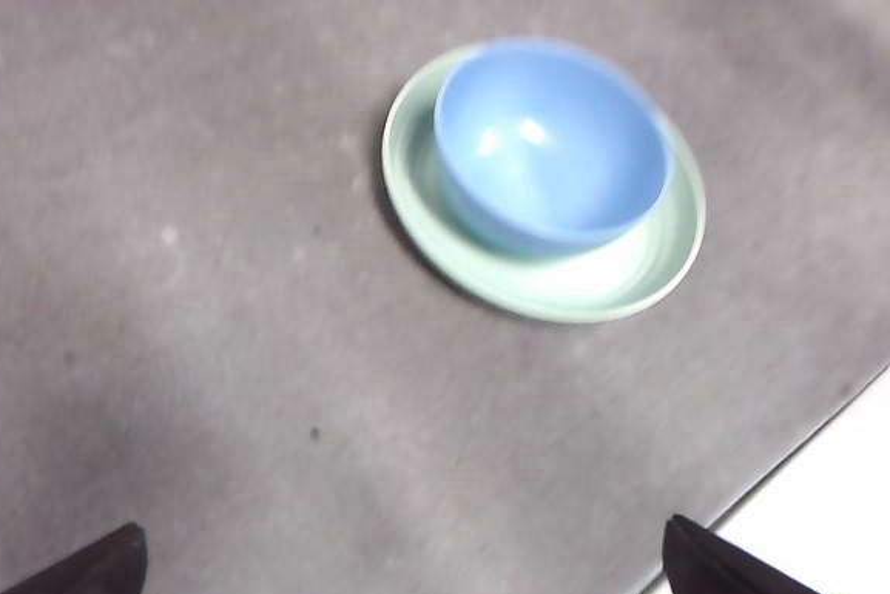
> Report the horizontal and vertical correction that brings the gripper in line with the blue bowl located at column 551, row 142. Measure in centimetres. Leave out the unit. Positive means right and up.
9.0, 5.1
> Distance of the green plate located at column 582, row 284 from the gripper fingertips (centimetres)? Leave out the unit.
32.2
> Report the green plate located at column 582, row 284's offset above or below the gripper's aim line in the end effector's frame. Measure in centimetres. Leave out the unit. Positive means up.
-2.7
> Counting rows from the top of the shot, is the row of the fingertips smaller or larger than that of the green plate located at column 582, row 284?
larger
